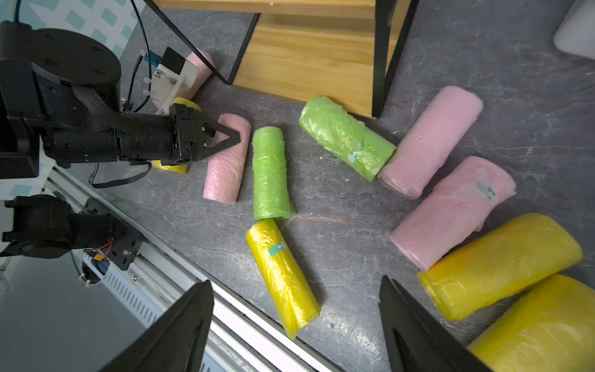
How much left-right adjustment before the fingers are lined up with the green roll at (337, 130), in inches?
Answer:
right by 2.4
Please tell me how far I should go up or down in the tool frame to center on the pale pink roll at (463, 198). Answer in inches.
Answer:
down by 1.1
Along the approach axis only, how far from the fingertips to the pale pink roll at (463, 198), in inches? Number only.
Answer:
5.1
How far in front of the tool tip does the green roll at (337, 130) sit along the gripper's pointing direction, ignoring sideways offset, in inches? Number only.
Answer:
8.9
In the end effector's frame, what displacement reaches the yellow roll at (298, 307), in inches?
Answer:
right by 0.2; down by 6.3; forward by 4.0
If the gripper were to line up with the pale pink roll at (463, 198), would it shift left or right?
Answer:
right
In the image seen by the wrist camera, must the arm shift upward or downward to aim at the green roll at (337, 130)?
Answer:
up
